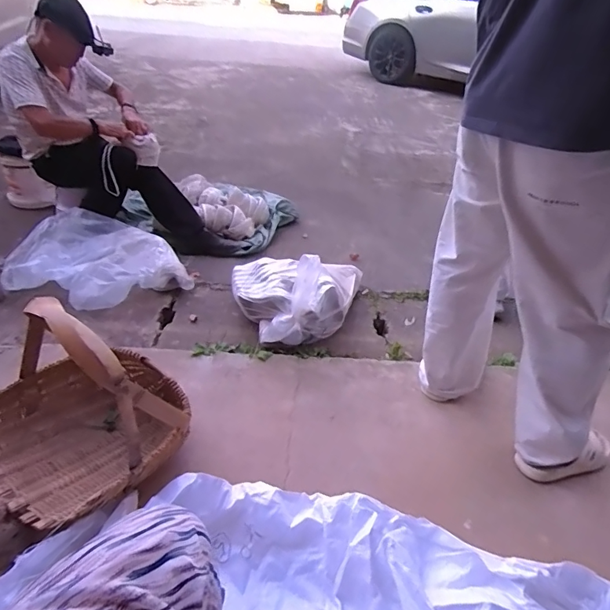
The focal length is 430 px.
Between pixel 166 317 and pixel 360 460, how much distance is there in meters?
0.93

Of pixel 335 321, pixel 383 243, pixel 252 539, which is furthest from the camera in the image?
pixel 383 243

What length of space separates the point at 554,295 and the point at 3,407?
4.098 ft

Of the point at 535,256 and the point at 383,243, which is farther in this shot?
the point at 383,243

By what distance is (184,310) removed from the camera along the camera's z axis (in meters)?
1.71

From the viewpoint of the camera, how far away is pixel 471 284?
1.13 m

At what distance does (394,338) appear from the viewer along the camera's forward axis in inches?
65.97

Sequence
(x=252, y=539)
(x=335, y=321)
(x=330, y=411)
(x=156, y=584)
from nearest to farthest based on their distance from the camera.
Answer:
(x=156, y=584)
(x=252, y=539)
(x=330, y=411)
(x=335, y=321)

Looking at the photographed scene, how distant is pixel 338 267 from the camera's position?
1711mm

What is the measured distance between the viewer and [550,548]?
98.3 cm

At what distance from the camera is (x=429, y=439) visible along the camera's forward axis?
1.21m

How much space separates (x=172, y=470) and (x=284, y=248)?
135.3cm

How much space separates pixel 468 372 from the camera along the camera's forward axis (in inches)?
51.36

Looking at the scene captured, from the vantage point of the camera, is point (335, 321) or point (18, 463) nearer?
point (18, 463)

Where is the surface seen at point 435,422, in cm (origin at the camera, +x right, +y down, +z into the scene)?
(38.0, 33.9, 126.0)

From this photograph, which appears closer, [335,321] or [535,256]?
[535,256]

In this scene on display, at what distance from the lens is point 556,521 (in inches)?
40.96

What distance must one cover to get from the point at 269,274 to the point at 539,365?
0.91m

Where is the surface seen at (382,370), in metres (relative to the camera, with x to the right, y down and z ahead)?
(0.255, 0.216, 1.434)

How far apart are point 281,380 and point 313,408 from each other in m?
0.15

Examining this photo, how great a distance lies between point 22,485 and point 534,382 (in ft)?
3.85

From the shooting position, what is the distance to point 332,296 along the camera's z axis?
4.821 feet

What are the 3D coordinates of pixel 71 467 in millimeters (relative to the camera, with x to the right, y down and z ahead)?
(-529, 366, 970)
